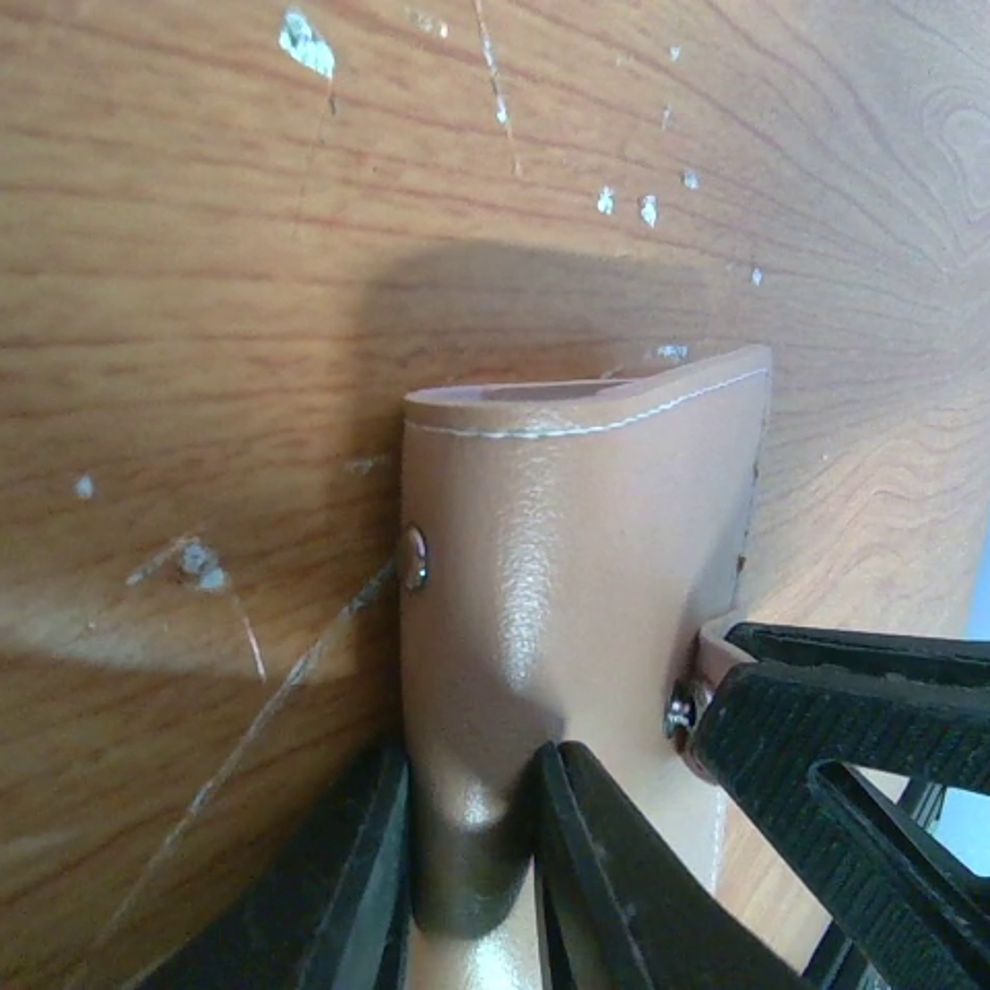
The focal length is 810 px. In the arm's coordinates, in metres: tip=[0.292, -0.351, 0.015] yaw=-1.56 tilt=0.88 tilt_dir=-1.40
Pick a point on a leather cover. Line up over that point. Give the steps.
Leather cover: at (576, 506)
Where the gripper would land: (468, 792)
Error right in the picture: about 0.006 m
Error up in the picture: about 0.036 m
Picture right, in the arm's axes = (cos(yaw), sin(yaw)) = (cos(-1.56), sin(-1.56)) = (0.011, -1.000)
Picture up, in the arm's axes = (-sin(yaw), cos(yaw)) = (1.000, 0.011)
Move = error right * picture right + error up * picture up = 0.006 * (0.011, -1.000) + 0.036 * (1.000, 0.011) = (0.036, -0.006) m
Target = tip + move = (0.292, -0.351) + (0.036, -0.006) = (0.328, -0.357) m
Distance to move = sqrt(0.036^2 + (-0.006)^2) = 0.036 m
Already lined up (within 0.02 m)? 0.036 >= 0.02, so no
